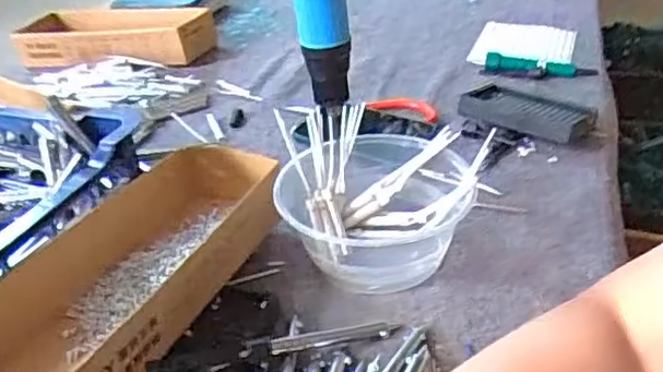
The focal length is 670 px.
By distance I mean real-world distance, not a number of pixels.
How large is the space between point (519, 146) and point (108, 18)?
72.6 centimetres

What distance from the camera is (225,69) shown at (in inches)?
40.28

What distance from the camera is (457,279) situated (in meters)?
0.565

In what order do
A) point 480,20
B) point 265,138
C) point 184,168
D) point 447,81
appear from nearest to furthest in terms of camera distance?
point 184,168
point 265,138
point 447,81
point 480,20

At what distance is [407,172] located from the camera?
621mm

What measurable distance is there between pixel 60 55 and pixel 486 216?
2.483 feet

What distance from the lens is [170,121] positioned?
2.761 feet

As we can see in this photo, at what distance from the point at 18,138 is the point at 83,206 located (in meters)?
0.160

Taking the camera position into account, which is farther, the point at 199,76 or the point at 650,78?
the point at 650,78

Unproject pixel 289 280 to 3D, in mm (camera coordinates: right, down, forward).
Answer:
(-35, 82, 580)

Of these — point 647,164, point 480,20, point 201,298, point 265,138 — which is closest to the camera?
point 201,298

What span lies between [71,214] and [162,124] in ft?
0.970

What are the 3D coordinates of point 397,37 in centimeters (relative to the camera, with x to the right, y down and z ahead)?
(10.5, -23.6, 106.9)

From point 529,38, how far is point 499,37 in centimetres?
5.5

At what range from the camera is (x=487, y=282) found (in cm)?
56.3

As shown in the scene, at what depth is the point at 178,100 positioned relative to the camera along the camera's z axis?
92.2cm

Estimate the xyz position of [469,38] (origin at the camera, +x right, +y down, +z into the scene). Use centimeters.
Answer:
(21.5, -23.0, 104.2)

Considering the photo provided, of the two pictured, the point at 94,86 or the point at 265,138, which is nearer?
the point at 265,138

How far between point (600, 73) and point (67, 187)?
682mm

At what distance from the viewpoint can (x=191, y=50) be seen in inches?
40.40

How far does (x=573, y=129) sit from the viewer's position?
2.413ft

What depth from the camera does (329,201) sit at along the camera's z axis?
1.973ft

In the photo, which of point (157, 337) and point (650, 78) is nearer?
point (157, 337)
